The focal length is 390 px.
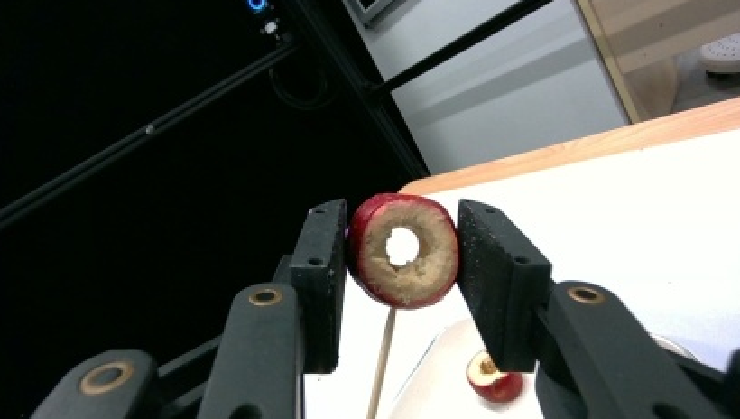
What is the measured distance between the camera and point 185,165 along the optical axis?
1.197 m

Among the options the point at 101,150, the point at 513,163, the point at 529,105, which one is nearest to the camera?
the point at 513,163

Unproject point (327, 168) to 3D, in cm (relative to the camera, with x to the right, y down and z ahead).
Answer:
(-16.4, -15.8, 152.2)

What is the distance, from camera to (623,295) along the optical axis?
9.20 inches

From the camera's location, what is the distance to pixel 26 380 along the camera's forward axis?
0.947 m

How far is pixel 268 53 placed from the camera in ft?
4.593

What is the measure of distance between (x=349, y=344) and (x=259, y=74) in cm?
121.9

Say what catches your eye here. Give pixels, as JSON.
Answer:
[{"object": "skewer", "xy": [379, 371]}, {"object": "cored red fruit slice", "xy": [405, 250]}]

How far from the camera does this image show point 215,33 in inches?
50.67

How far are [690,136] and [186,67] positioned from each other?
1.284 metres

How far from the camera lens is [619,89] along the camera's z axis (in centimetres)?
131.6

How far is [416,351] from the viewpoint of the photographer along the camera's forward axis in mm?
301

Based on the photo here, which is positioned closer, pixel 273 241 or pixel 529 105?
pixel 273 241

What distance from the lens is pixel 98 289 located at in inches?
41.01

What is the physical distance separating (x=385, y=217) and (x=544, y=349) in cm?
3.8

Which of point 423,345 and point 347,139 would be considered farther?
point 347,139

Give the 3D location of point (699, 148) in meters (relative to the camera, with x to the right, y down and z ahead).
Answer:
(0.253, -0.046, 0.299)

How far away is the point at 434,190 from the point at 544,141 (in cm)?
115.0
